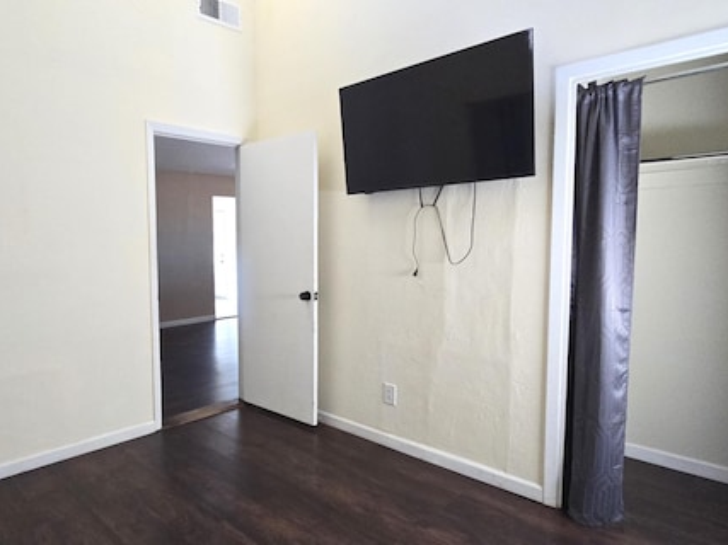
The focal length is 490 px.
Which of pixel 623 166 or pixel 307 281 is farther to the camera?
pixel 307 281

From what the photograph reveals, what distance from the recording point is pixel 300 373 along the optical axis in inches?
129

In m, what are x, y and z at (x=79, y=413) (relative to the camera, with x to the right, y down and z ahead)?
(-1.69, 0.83, 2.75)

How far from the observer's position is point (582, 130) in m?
2.22

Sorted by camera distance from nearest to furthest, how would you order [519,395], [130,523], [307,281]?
[130,523], [519,395], [307,281]

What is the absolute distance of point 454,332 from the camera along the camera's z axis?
272 cm

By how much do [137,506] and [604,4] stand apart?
10.2ft

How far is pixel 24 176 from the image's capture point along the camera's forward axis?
2460 mm

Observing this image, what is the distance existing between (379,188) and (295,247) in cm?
76

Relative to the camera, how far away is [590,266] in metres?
2.20

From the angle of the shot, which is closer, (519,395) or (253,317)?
(519,395)

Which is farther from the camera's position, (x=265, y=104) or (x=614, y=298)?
(x=265, y=104)

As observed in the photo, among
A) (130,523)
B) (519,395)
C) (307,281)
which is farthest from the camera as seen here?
(307,281)

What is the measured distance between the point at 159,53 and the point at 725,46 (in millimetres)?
2897

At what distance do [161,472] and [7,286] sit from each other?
1294mm

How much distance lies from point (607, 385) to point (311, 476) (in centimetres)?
153

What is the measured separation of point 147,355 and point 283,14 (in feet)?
8.25

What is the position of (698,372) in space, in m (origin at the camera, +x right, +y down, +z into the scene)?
(1.76, 0.53, 2.75)

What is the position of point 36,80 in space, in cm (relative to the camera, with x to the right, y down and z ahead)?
(-177, -104, 248)

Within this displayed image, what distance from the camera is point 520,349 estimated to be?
248 centimetres

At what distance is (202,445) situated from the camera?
9.64 ft

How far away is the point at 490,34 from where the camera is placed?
2518mm

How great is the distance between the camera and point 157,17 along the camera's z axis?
2.97 m
